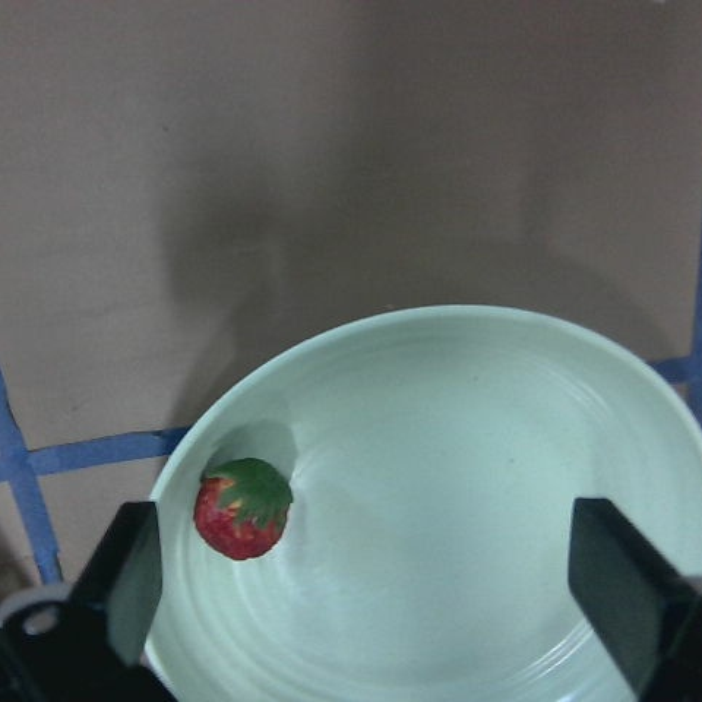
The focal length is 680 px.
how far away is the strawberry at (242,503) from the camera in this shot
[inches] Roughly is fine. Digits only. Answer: 8
